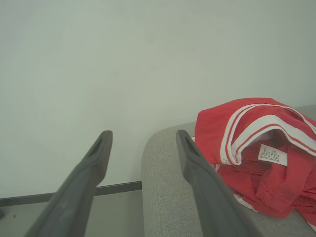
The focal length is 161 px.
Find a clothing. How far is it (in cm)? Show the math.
Location: (269, 155)
Opposite edges: (265, 213), (302, 114)
Size in pixels = √((302 - 265)² + (213 - 114)²) = 106 px
True size ≈ 13.5 cm
Distance = focal length · true size / size in pixels = 161 · 13.5 / 106 = 20.5 cm
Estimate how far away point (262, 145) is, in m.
0.208
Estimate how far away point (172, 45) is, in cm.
43.9
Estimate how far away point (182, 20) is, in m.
0.409
